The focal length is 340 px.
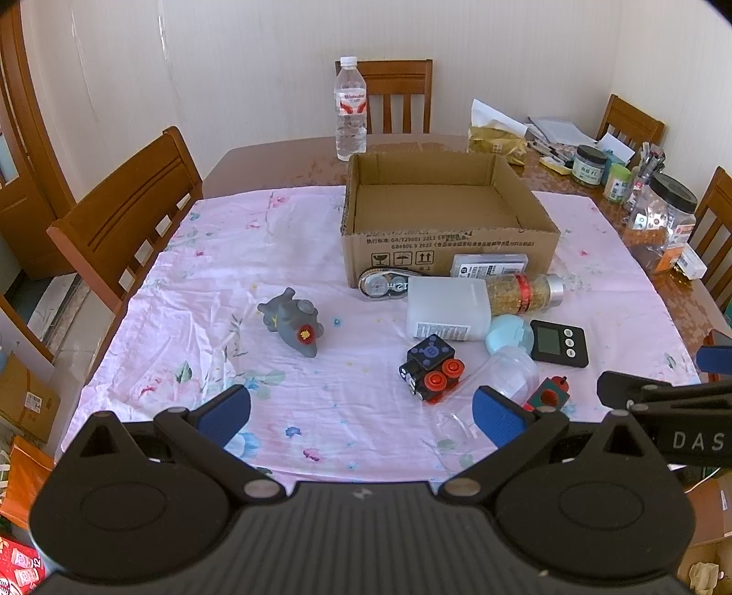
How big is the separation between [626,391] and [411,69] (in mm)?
1381

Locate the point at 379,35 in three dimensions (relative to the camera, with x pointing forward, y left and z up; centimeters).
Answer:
(102.2, -6.8, 106.3)

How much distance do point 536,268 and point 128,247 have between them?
64.9cm

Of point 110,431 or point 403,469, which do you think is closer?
point 110,431

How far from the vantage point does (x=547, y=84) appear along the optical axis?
111.6 cm

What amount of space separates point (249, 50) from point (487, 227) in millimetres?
1264

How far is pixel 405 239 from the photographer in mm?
345

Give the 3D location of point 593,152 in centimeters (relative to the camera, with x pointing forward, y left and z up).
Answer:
(54.2, -48.9, 32.7)

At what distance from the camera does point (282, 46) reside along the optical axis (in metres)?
1.04

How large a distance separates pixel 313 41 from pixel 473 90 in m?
0.69

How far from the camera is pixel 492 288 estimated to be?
1.102 feet

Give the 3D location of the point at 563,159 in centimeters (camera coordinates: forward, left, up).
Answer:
(64.8, -47.7, 35.1)

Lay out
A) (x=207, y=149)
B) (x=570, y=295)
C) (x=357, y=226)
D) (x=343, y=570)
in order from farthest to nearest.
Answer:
(x=207, y=149)
(x=357, y=226)
(x=570, y=295)
(x=343, y=570)

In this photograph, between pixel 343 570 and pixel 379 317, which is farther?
pixel 379 317

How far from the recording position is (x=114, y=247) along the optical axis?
0.47 m

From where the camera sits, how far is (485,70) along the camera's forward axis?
3.645 feet

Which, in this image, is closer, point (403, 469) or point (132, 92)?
point (403, 469)

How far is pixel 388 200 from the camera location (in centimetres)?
51.1

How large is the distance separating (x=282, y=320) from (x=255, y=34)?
1.34 metres

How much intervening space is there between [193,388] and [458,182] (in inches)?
19.93

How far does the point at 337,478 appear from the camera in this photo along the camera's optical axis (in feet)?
0.82

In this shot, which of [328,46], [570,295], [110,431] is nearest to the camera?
[110,431]

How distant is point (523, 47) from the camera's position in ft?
3.30
